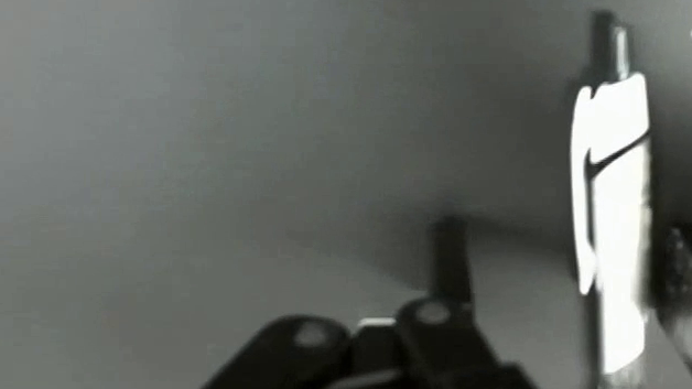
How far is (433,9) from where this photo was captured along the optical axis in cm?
15.1

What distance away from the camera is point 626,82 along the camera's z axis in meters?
0.147

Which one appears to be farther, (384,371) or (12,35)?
(12,35)

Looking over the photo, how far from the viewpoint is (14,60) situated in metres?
0.169

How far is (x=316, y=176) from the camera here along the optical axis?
0.169m

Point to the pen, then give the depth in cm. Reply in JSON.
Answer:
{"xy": [623, 223], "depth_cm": 15.9}

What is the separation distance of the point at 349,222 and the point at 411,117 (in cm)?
2.7

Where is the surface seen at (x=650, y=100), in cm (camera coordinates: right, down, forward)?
(5.9, -1.8, 15.2)

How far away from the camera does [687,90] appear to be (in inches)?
5.90

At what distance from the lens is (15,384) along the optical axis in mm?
205

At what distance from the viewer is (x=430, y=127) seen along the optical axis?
161mm

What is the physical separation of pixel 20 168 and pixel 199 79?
0.046 metres

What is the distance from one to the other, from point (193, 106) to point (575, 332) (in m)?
0.095

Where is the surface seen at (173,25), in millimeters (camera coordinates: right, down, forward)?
(-33, -33, 161)

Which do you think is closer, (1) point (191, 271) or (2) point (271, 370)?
(2) point (271, 370)

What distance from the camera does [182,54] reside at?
16.3 cm

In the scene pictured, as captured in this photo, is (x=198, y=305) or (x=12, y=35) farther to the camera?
(x=198, y=305)

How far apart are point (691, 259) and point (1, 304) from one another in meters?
0.152
